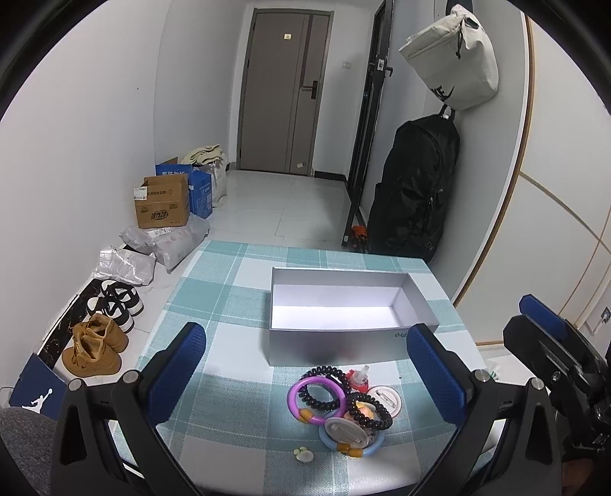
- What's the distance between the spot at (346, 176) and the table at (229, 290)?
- 240.4 centimeters
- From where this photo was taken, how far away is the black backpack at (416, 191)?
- 49.8 centimeters
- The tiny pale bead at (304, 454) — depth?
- 14.4 centimeters
